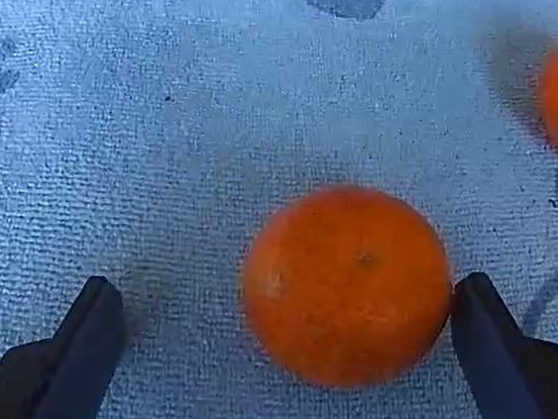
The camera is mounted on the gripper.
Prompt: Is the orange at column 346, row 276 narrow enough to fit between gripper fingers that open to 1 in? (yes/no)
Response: No

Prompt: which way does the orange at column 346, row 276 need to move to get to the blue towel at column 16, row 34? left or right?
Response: left

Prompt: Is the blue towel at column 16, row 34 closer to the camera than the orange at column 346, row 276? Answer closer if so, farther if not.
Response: farther

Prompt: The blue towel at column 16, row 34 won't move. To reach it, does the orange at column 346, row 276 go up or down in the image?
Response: up

